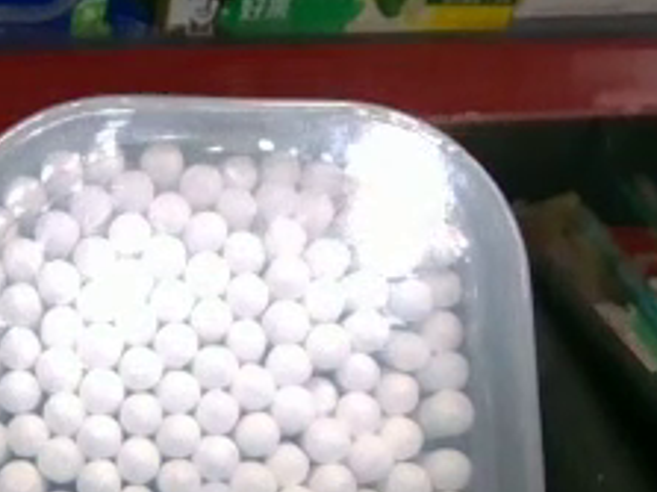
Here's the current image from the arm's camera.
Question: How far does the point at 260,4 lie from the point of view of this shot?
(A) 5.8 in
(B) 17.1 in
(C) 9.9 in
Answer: B

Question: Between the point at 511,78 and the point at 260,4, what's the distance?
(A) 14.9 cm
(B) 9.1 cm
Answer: A

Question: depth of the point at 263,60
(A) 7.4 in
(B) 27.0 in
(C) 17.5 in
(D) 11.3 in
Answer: C

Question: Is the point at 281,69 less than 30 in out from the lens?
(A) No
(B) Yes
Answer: B

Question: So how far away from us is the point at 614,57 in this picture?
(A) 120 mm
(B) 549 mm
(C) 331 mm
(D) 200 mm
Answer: B

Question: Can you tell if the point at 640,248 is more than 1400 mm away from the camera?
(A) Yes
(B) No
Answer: B

